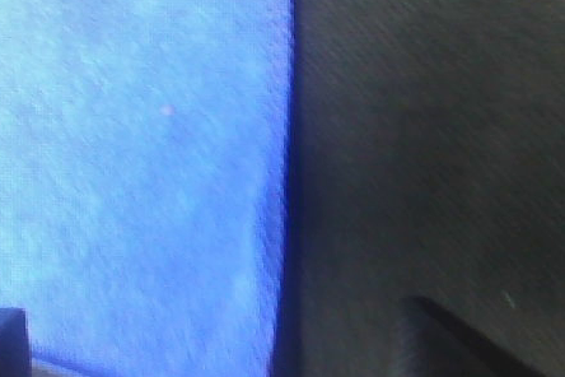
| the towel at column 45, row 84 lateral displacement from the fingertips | 0.049 m left |
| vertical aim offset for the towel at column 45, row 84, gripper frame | 0.029 m up |
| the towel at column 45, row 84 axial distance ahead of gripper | 0.102 m |
